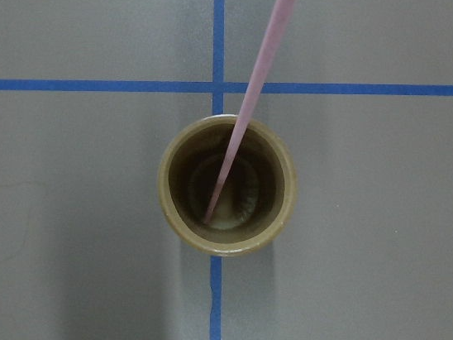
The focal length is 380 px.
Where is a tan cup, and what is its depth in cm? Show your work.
Location: (273, 216)
Edges: (158, 185), (295, 185)
Apparent size = 295 - 158 = 137 px
Actual size ≈ 8.0 cm
Depth = focal length × actual size / apparent size = 380 × 8.0 / 137 = 22.2 cm
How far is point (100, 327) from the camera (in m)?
0.338
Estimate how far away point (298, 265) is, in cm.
34.6
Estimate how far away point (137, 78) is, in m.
0.353
